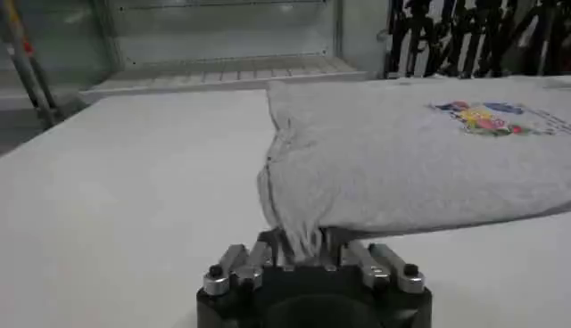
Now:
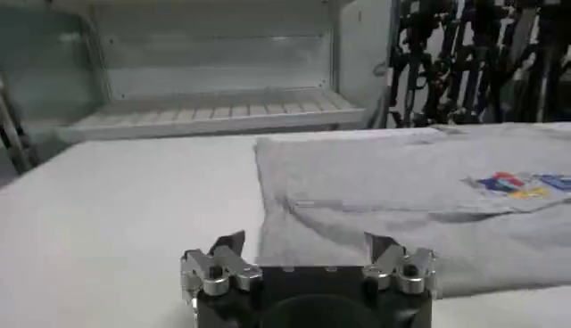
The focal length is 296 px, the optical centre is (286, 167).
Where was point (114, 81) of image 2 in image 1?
[125, 48]
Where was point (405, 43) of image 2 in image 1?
[407, 7]
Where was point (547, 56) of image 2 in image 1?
[549, 17]
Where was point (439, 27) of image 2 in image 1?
out of view
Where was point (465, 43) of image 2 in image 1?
[467, 6]
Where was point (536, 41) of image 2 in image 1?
[540, 3]
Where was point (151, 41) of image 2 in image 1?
[159, 8]
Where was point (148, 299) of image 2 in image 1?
[187, 192]
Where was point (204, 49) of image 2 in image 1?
[211, 16]
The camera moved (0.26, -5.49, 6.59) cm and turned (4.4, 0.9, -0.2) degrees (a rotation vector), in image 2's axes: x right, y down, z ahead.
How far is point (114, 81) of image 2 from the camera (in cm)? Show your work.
Match in image 1: (125, 48)
Lens distortion: small
Without the rotation = (125, 48) rotated by (-4.4, -0.9, 0.2) degrees = (124, 72)
Shift in x = 124 - 114 = 10 px
Pixels from centre = 124 - 286 = -162 px
Depth = (focal length * move right - pixels from centre * move ahead) / shift = (296 * 0.26 - (-162) * 6.59) / 10 = (76.96 - (-1067.58)) / 10 = 1144.54 / 10 = 114.5 cm
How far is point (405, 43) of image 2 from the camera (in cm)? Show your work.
Match in image 1: (407, 7)
Lens distortion: small
Without the rotation = (407, 7) rotated by (-4.4, -0.9, 0.2) degrees = (398, 37)
Shift in x = 398 - 405 = -7 px, too small to triangulate
Estimated depth ≈ 107.1 cm
